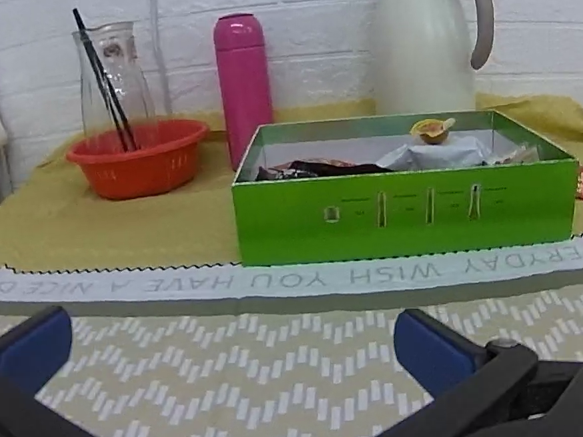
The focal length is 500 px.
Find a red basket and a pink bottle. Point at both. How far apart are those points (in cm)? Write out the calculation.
Red basket: at (153, 170), depth ≈ 55.5 cm
Pink bottle: at (239, 35), depth ≈ 57.2 cm
Offset across the image ≈ 18.8 cm
Depth offset = 57.2 − 55.5 = 1.7 cm
Straight-line distance = √(offset across the image² + depth offset²) = √(18.8² + 1.7²) = 18.9 cm
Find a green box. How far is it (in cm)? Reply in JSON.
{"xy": [383, 215], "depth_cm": 35.2}
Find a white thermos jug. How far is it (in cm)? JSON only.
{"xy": [420, 43], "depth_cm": 51.7}
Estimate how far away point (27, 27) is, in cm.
68.5
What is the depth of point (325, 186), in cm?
35.1
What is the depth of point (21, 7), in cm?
67.5
